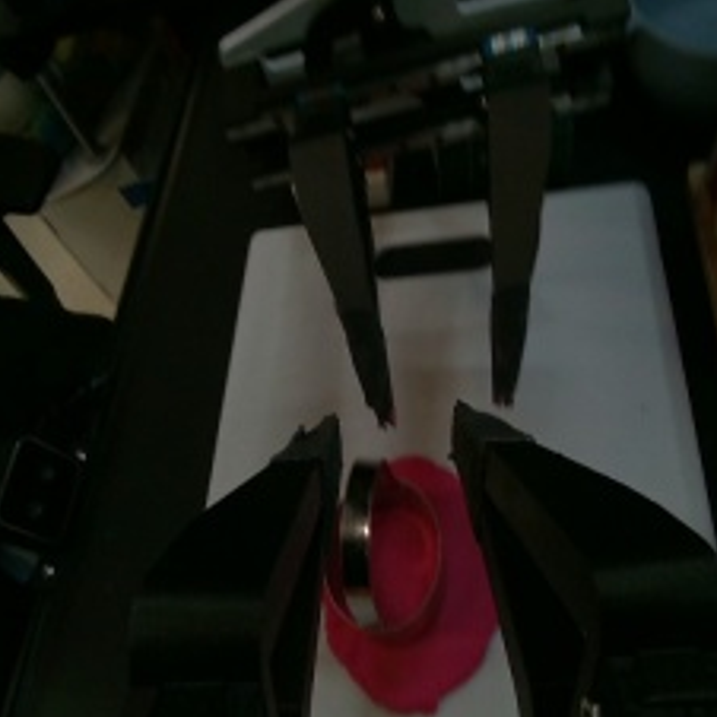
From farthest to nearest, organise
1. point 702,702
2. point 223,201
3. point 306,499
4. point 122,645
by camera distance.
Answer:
point 223,201
point 122,645
point 306,499
point 702,702

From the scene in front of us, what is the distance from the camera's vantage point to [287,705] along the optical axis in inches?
3.87

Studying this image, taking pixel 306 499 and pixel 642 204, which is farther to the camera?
pixel 642 204

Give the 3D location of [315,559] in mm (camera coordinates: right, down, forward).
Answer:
(-10, 35, 115)

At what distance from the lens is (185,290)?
0.366m

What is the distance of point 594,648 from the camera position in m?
0.070

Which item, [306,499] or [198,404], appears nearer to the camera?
[306,499]

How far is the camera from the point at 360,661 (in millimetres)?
239

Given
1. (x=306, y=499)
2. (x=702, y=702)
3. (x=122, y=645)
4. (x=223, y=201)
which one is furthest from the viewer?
(x=223, y=201)

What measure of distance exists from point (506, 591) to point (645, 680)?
44 mm

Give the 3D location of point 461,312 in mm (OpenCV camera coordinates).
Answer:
(61, -20, 294)

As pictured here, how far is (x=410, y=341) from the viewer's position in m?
0.297

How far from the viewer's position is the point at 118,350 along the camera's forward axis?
36.4 cm

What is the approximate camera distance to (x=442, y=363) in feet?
0.938

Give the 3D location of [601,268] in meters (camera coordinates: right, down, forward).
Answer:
(0.138, -0.039, 0.279)

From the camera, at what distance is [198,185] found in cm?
40.3

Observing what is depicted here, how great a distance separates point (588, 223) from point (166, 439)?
281 mm

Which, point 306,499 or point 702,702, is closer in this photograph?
point 702,702

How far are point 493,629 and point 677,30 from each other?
306 mm

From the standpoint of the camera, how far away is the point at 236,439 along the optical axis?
307 mm

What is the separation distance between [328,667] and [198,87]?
1.260 ft

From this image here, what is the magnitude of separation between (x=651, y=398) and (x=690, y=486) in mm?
37

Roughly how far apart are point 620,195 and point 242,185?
0.866 feet
